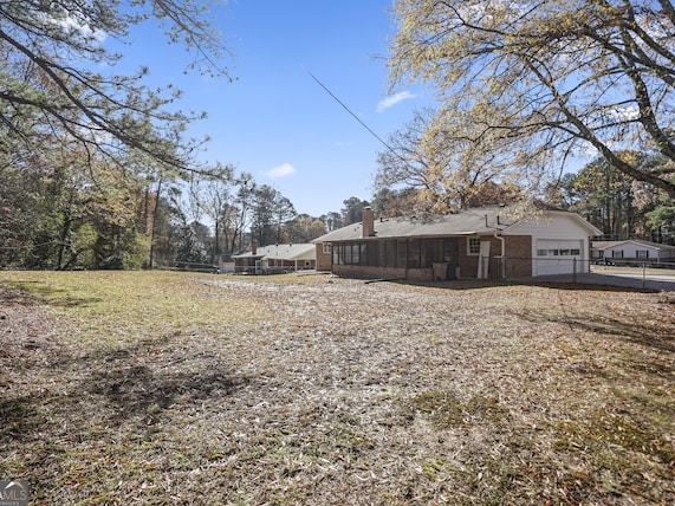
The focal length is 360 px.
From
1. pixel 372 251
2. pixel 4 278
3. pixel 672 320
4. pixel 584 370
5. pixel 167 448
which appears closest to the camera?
pixel 167 448

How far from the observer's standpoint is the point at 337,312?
8431 mm

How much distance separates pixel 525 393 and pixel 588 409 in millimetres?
553

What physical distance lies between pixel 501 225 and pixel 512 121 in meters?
7.96

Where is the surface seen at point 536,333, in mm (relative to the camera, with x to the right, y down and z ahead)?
(3522, 1440, 6407)

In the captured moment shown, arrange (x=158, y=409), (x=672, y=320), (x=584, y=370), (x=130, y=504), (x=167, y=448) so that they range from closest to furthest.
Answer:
(x=130, y=504) < (x=167, y=448) < (x=158, y=409) < (x=584, y=370) < (x=672, y=320)

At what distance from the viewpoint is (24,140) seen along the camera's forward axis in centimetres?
531

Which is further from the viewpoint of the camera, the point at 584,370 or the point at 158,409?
the point at 584,370

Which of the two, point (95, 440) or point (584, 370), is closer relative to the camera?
point (95, 440)

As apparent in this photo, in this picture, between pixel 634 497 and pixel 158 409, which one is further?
pixel 158 409

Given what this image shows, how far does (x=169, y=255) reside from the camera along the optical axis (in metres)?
38.5

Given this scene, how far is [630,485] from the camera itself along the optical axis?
2.43 meters

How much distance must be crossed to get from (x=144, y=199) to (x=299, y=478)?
34.8 metres

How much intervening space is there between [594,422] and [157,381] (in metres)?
4.32

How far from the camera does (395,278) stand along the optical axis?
19139 mm

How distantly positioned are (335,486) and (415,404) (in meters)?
1.44

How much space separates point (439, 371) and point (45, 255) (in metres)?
21.2

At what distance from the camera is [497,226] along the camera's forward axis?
52.1 feet

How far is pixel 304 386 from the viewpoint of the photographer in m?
3.94

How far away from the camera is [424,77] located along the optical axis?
28.1ft

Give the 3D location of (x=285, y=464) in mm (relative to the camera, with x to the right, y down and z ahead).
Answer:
(-372, 1503, 2536)

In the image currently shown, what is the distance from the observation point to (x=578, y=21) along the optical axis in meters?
6.54

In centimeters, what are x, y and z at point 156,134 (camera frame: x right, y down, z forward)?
(-278, -182, 544)
